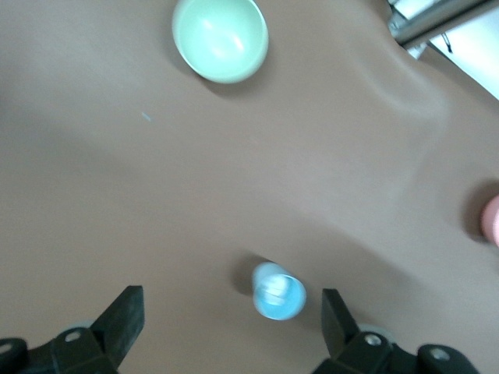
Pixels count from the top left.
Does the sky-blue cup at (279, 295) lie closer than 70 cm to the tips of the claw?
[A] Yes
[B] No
A
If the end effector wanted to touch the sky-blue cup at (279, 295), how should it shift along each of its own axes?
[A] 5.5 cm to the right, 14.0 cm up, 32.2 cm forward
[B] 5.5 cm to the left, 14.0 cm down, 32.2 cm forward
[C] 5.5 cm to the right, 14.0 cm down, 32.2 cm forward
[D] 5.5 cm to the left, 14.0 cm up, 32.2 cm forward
C
